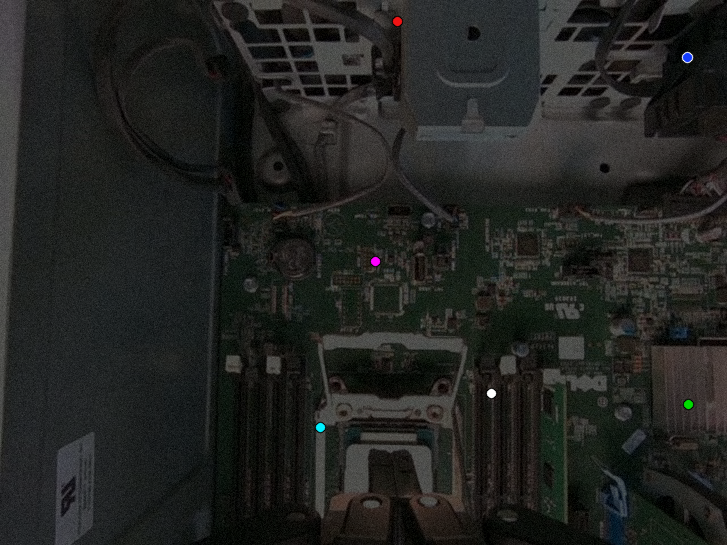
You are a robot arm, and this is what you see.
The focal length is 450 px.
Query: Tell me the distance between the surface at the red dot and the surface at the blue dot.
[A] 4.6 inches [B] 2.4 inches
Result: A
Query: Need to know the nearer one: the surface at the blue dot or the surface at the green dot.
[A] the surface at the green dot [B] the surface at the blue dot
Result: B
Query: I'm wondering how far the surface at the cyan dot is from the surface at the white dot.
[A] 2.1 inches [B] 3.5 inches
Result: B
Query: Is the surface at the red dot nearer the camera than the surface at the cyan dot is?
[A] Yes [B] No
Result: A
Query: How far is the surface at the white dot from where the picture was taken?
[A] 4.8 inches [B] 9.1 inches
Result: B
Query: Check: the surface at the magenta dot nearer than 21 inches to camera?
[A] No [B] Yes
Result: B
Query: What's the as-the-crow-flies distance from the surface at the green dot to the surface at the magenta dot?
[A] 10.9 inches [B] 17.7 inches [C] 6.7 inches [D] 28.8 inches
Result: C
